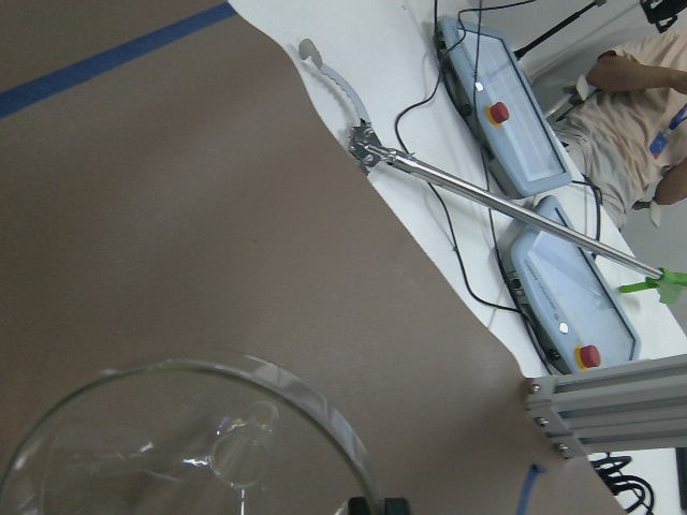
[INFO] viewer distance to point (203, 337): 23.9 cm
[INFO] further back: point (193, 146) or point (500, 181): point (500, 181)
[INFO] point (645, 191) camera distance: 172.5 cm
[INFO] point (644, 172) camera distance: 160.1 cm
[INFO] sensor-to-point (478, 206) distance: 65.5 cm
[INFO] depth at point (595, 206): 94.8 cm
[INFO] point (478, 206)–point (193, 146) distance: 46.4 cm
